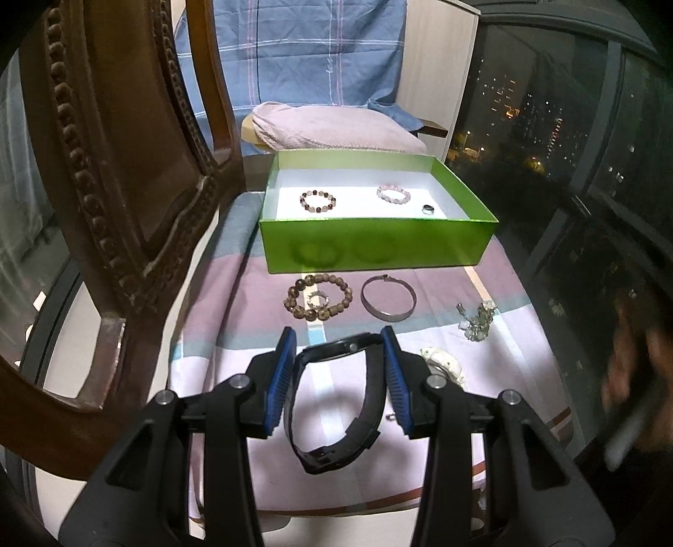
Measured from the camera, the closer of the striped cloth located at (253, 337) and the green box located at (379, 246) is the striped cloth.
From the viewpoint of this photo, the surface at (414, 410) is 64 mm away.
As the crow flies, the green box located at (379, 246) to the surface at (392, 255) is 22 mm.
